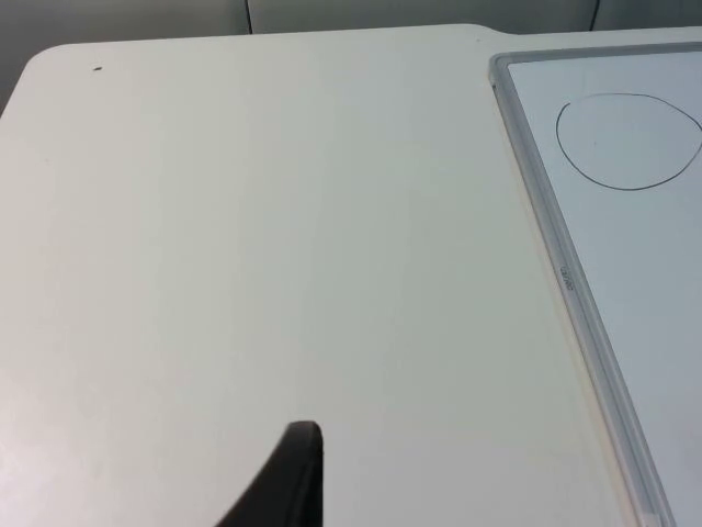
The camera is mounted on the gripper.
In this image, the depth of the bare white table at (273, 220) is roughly 0.553 m.
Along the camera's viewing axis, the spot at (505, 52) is 0.700 m out.
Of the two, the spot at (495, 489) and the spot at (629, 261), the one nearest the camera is the spot at (495, 489).
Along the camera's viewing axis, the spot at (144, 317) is 0.492 m out.
